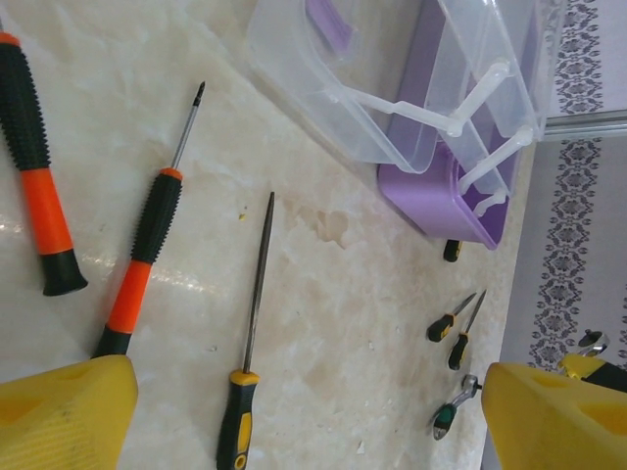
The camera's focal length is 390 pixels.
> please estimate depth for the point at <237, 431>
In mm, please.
around 223 mm
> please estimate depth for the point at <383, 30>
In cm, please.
around 32.4 cm
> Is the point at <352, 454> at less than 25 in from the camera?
yep
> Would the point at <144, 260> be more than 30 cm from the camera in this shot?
nope
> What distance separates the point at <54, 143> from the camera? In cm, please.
around 15.3 cm
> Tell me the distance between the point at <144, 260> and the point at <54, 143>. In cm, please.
around 6.0 cm
